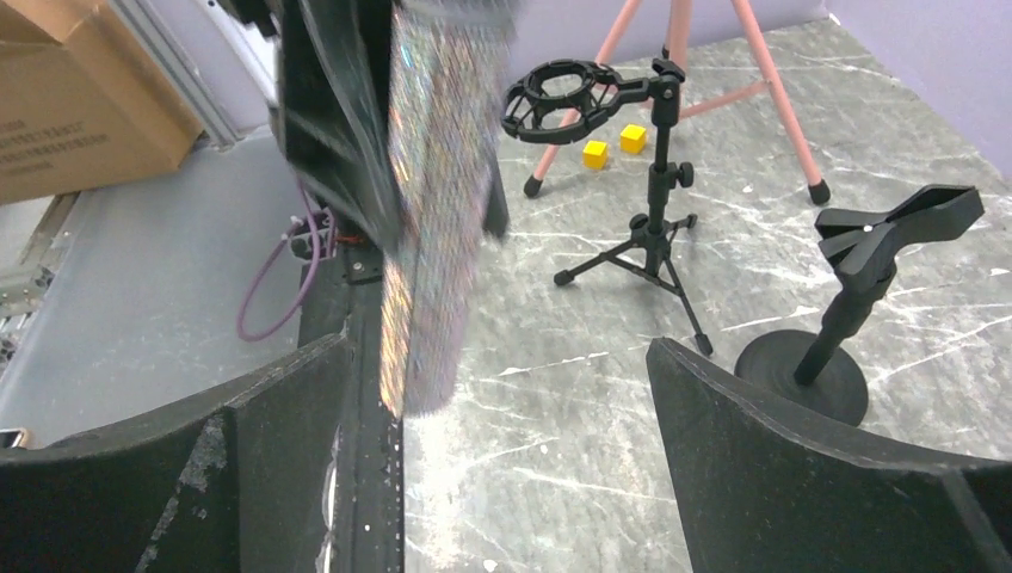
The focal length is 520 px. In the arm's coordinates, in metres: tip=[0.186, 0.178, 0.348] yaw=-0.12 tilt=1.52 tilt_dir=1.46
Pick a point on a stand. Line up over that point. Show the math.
Stand: pixel (795, 363)
Going straight down, the gripper lands at: (572, 560)
Gap right in the image ~ 0.214 m
Gap up in the image ~ 0.155 m
Image right, in the arm's axes = (cos(yaw), sin(yaw)) = (cos(-0.12), sin(-0.12)) = (0.993, -0.120)
Image up, in the arm's axes = (-sin(yaw), cos(yaw)) = (0.120, 0.993)
Move = gap right * image right + gap up * image up = 0.214 * (0.993, -0.120) + 0.155 * (0.120, 0.993) = (0.231, 0.128) m
Goal = tip + move = (0.186, 0.178) + (0.231, 0.128) = (0.417, 0.306) m
Distance to move = sqrt(0.231**2 + 0.128**2) = 0.264 m
Lined up before the move (within 0.02 m)? 0.264 >= 0.02, so no
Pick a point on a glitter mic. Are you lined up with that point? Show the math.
Glitter mic: pixel (451, 32)
Going straight down, the gripper lands at: (572, 560)
Gap right in the image ~ -0.006 m
Gap up in the image ~ 0.077 m
Image right, in the arm's axes = (cos(yaw), sin(yaw)) = (cos(-0.12), sin(-0.12)) = (0.993, -0.120)
Image up, in the arm's axes = (-sin(yaw), cos(yaw)) = (0.120, 0.993)
Move = gap right * image right + gap up * image up = -0.006 * (0.993, -0.120) + 0.077 * (0.120, 0.993) = (0.003, 0.077) m
Goal = tip + move = (0.186, 0.178) + (0.003, 0.077) = (0.189, 0.255) m
Distance to move = sqrt(0.003**2 + 0.077**2) = 0.077 m
Lined up (within 0.02 m)? 0.077 >= 0.02, so no
